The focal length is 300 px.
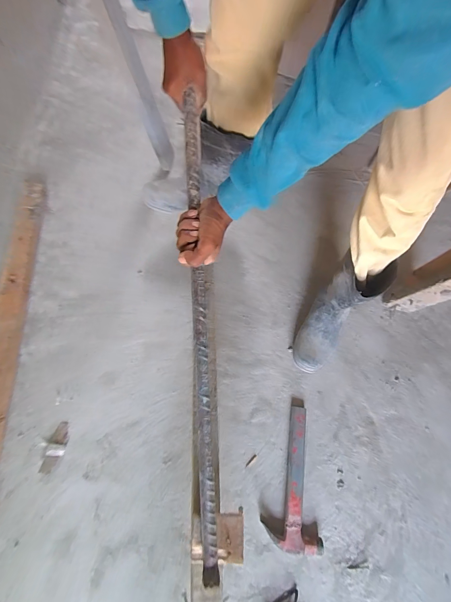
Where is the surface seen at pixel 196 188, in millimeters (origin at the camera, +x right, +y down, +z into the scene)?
(-45, -176, 478)

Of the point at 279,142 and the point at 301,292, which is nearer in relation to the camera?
the point at 279,142

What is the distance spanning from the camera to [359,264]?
1.887 ft

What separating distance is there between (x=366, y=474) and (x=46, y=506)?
68.1 cm

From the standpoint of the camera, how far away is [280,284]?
859 millimetres

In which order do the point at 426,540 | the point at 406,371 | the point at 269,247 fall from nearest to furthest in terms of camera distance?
the point at 426,540 → the point at 406,371 → the point at 269,247

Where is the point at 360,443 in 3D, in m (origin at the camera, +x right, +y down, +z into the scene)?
(0.313, 0.330, 0.704)

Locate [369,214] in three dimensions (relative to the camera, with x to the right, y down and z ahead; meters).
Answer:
(0.240, -0.144, 0.506)

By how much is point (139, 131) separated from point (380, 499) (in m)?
1.23

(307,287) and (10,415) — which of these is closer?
(10,415)

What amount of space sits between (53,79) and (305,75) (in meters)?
1.15

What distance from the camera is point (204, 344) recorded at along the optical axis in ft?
1.47

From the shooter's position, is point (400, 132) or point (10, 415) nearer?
point (400, 132)

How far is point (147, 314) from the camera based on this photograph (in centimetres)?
80.0

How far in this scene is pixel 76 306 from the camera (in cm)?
79.5

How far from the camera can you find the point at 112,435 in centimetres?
68.5

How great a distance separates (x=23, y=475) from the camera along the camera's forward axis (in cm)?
63.3

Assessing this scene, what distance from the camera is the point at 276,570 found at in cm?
60.5

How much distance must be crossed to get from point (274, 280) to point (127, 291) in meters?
0.41

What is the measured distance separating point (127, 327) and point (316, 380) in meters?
0.50

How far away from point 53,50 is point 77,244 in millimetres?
834

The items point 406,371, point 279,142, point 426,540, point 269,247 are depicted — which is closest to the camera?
point 279,142

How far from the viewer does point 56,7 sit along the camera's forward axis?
3.707 feet
